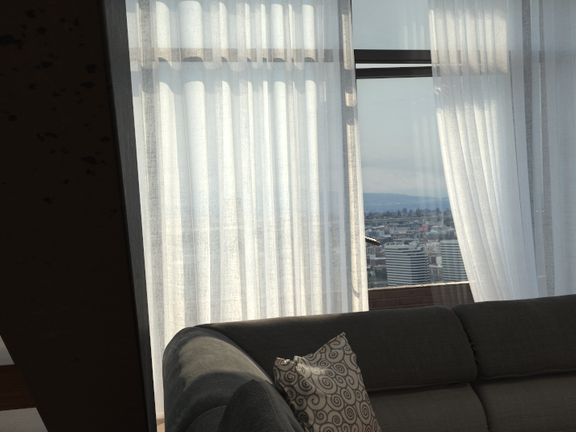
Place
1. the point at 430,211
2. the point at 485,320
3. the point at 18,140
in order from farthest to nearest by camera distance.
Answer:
the point at 430,211
the point at 485,320
the point at 18,140

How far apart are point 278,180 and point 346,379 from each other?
2033mm

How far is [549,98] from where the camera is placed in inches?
170

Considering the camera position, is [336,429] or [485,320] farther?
[485,320]

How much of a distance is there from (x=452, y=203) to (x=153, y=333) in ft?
6.02

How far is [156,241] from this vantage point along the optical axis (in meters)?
3.92

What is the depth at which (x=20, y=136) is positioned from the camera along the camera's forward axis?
1.19 ft

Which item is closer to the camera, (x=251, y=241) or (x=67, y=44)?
(x=67, y=44)

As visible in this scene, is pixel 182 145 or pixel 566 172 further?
pixel 566 172

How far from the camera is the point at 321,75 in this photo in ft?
13.3

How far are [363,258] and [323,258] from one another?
0.78 feet

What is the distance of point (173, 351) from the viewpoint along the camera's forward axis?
7.61ft

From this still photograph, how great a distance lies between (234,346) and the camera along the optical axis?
231cm

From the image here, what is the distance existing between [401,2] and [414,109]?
669mm

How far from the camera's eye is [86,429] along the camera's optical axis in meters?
0.75

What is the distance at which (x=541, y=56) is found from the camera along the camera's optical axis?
14.3ft

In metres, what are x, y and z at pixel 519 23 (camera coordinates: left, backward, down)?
(-1.38, -4.21, -1.15)

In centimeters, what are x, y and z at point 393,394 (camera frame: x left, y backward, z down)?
(-36, -246, 62)

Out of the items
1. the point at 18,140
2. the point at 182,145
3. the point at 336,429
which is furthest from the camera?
the point at 182,145

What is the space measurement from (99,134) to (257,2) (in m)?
3.78

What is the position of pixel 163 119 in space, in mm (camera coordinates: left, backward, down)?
(689, -4008, -538)

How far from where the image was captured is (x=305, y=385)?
2.11 meters

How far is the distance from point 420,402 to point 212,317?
5.75 ft
